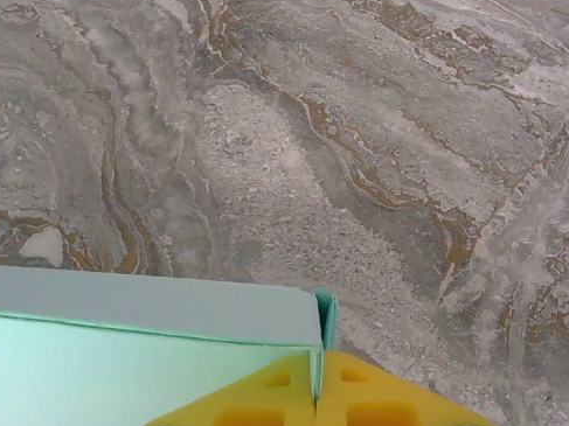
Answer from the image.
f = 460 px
> What is the depth value of the box at pixel (109, 376)?
(A) 9.6 cm
(B) 17.1 cm
A
> Along the viewing direction, how far away is the surface at (198, 255)?
(A) 22.0 cm
(B) 94.1 cm
(C) 45.5 cm
(D) 10.7 cm
A
> Not the pixel distance, the real one: how far is the surface at (194, 98) from the box at pixel (109, 376)?
(A) 19.1 cm
(B) 8.7 cm
A
> In terms of distance to the camera, which is greater: the surface at (49, 353) or the surface at (194, 98)?
(A) the surface at (49, 353)
(B) the surface at (194, 98)
B
